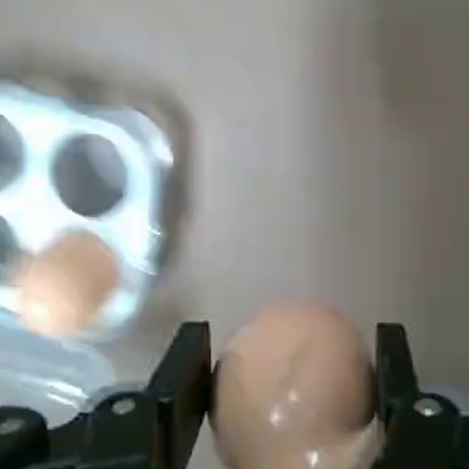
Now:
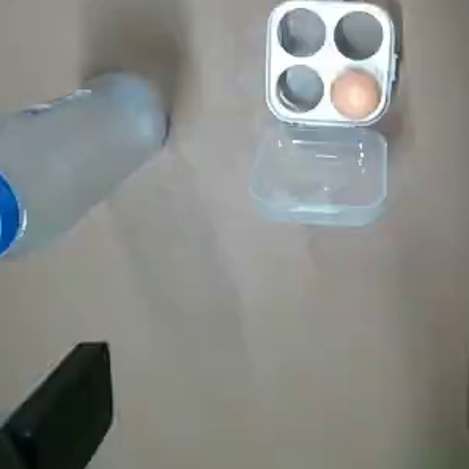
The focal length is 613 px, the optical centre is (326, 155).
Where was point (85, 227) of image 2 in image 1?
out of view
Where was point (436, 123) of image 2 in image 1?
[234, 334]
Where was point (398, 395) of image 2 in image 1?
out of view
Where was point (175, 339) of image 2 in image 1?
out of view
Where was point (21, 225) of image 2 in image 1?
out of view
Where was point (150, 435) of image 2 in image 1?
out of view
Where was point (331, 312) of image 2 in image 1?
out of view
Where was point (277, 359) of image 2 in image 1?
out of view
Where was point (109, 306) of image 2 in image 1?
out of view
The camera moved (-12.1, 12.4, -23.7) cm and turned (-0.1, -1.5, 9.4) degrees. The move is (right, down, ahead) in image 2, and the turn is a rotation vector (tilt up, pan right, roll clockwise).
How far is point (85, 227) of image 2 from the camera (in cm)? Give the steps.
Match in image 1: out of view, so can't triangulate
Depth by eye ≈ 59.4 cm
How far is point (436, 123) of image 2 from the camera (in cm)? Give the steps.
Match in image 1: (234, 334)
Lens distortion: small
With the camera's turn undone = (234, 334) rotated by (0.1, 1.5, -9.4) degrees = (281, 344)
Parallax in y = 344 - 123 = 221 px
Pixels from centre = 344 - 155 = 189 px
Depth = (focal length * move down - pixels from centre * move ahead) / parallax = (613 * 12.4 - 189 * (-23.7)) / 221 = (7601.2 - (-4479.3)) / 221 = 12080.5 / 221 = 54.7 cm
